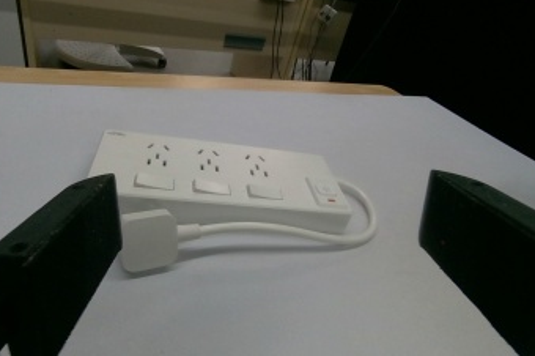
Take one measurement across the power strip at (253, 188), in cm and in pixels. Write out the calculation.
True size ≈ 21.0 cm
Endpoints: (90, 170), (345, 199)
Size in the image = √((345 − 90)² + (199 − 170)²) = 257 px
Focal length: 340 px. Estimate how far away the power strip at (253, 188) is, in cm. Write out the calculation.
Depth = focal length × true size / size in the image = 340 × 21.0 / 257 = 27.8 cm
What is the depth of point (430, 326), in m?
0.237
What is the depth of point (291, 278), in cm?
24.7
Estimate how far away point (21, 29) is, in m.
1.232
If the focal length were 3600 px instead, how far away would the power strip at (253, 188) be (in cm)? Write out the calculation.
Depth = focal length × true size / size in the image = 3600 × 21.0 / 257 = 294.2 cm
